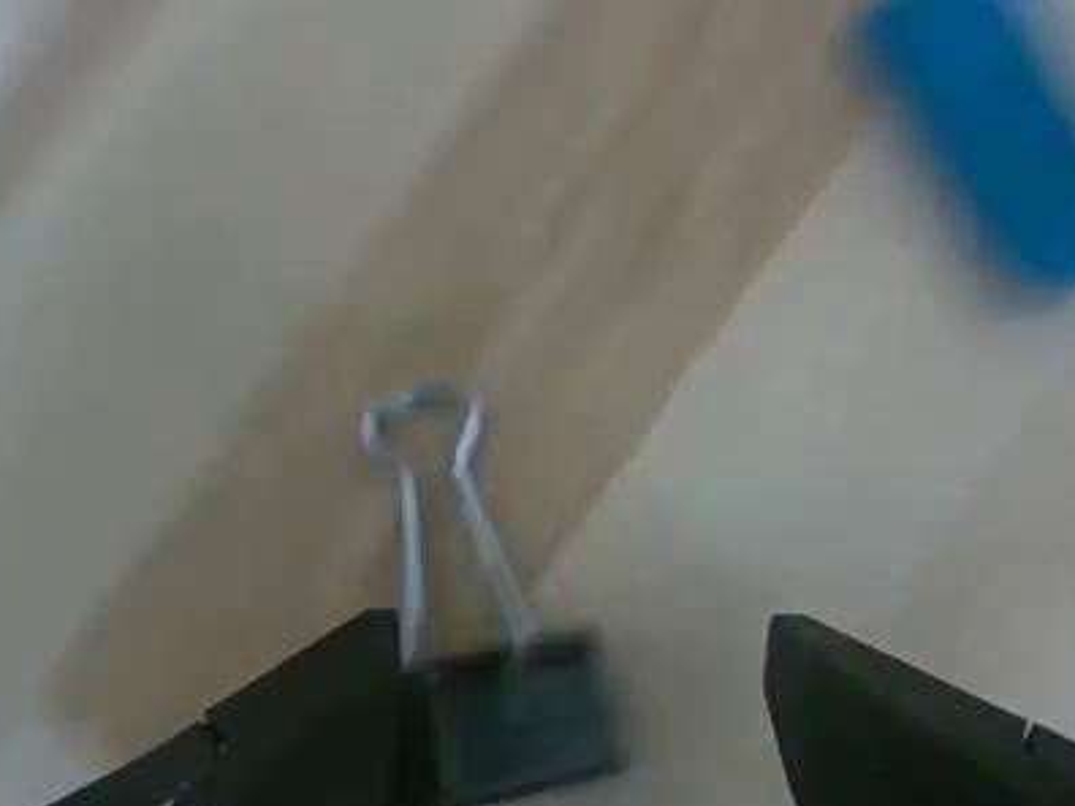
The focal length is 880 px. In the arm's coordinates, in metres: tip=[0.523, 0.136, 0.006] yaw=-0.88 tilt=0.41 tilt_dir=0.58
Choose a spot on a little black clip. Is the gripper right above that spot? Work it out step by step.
Little black clip: pixel (514, 720)
Going straight down, the gripper lands at: (579, 639)
Offset right in the image ≈ -0.010 m
Offset up in the image ≈ -0.010 m
Image right, in the arm's axes = (cos(yaw), sin(yaw)) = (cos(-0.88), sin(-0.88)) = (0.637, -0.771)
Image up, in the arm's axes = (-sin(yaw), cos(yaw)) = (0.771, 0.637)
Move = offset right × image right + offset up × image up = -0.010 × (0.637, -0.771) + (-0.010) × (0.771, 0.637) = (-0.014, 0.001) m
New position = tip + move = (0.523, 0.136) + (-0.014, 0.001) = (0.509, 0.137) m
Length of the move = √((-0.014)² + 0.001²) = 0.014 m
Lined up (within 0.02 m)? 0.014 < 0.02, so yes
